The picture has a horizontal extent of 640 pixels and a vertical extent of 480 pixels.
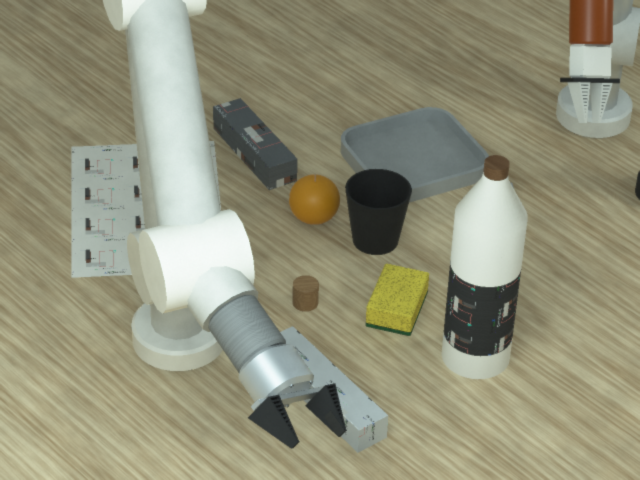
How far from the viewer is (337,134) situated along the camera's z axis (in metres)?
2.688

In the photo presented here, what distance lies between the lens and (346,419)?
2171 millimetres

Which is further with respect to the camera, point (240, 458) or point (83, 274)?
point (83, 274)

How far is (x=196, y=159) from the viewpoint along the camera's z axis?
6.393 feet

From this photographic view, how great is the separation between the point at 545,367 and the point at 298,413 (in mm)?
329

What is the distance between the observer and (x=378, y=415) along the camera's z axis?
2175 mm

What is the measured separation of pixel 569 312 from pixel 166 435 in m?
0.573

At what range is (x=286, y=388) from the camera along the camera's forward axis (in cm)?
185.5

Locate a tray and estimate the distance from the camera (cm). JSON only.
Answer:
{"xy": [417, 150], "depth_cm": 265.7}

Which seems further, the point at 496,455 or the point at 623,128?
the point at 623,128

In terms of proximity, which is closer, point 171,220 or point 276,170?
point 171,220

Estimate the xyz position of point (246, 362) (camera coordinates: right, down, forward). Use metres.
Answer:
(-0.076, 0.127, 1.871)

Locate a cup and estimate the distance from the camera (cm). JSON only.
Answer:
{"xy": [377, 209], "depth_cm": 240.4}

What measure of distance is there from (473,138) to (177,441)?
0.727 metres

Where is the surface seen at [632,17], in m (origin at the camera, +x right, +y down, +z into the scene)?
(0.452, -0.322, 2.601)

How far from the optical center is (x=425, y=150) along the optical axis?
2657 millimetres

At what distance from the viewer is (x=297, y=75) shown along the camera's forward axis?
110.48 inches

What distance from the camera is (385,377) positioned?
89.94 inches

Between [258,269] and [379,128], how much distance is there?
36.2 centimetres
